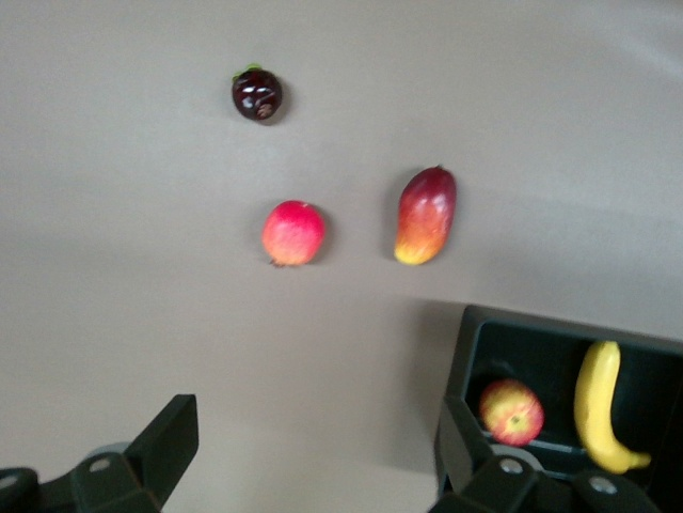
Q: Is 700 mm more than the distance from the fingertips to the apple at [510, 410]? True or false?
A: True
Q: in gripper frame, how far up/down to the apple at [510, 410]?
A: 149 mm down
